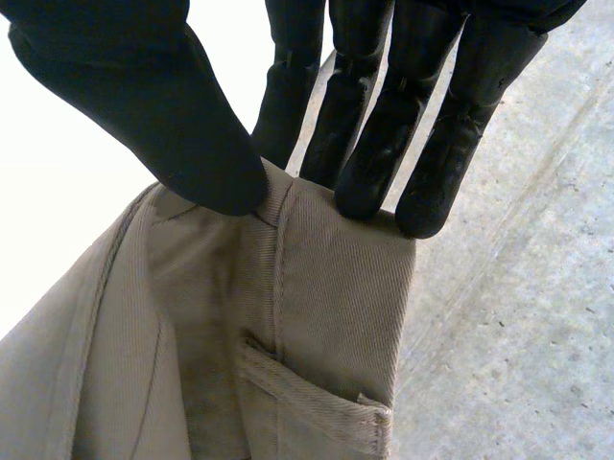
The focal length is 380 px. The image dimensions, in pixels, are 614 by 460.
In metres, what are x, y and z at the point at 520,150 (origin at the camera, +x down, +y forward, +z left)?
(-0.140, 0.691, -0.399)

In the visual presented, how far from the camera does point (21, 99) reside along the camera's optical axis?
0.578m

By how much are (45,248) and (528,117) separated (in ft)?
2.998

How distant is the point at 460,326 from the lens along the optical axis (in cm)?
64.2

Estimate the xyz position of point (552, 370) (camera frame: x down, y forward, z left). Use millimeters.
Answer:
(219, 570, -379)

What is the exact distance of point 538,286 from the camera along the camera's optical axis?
61.2 cm

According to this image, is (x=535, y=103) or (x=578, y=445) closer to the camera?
(x=578, y=445)

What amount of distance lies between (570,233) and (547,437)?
31.7 cm

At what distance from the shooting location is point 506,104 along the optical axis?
2.395 feet

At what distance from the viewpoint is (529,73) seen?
0.730 meters

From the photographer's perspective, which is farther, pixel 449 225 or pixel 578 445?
pixel 449 225

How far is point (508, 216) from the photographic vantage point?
665 millimetres

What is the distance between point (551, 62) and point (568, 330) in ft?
1.643

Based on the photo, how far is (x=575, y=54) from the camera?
70.5 centimetres

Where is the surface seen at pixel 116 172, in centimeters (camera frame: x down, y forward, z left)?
(-10.2, 70.0, 34.8)

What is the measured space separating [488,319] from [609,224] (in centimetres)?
24.1

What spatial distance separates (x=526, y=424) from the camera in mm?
562

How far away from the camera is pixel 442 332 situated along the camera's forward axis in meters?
0.652

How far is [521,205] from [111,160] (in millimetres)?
740

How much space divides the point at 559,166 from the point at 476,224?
171 mm
